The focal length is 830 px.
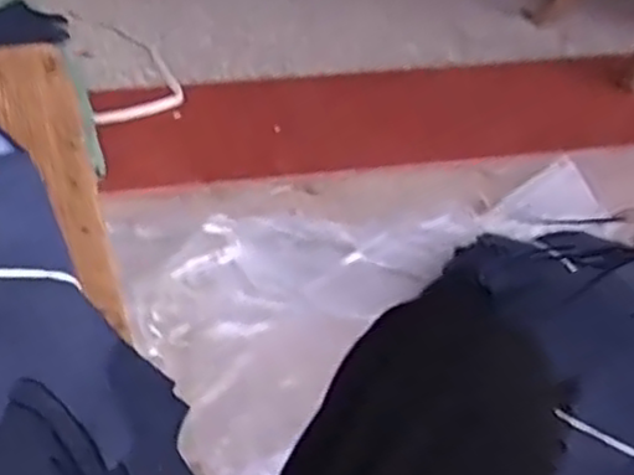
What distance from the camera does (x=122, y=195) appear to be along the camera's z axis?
992 millimetres

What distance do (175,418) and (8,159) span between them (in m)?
0.157

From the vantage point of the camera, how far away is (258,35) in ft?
4.331

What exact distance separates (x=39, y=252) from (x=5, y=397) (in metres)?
0.082

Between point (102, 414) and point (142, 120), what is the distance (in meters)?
0.837

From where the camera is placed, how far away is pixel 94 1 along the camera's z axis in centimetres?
127.3

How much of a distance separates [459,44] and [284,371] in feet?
2.176

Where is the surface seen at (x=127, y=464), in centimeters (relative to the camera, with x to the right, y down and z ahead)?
(-8.4, 10.2, 35.9)

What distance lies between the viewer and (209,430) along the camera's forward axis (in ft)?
2.828

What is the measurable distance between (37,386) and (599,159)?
3.560 feet

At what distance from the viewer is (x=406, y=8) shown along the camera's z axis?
1477 millimetres

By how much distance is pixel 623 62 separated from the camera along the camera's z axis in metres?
1.397

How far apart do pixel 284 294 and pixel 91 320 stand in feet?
1.942

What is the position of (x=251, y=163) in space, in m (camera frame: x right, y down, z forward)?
(-0.091, -0.099, 1.140)

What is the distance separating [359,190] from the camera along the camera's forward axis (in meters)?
1.114

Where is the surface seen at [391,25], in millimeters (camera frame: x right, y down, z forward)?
(105, -335, 1442)

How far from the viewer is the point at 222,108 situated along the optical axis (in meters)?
1.126

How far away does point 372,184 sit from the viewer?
3.648ft
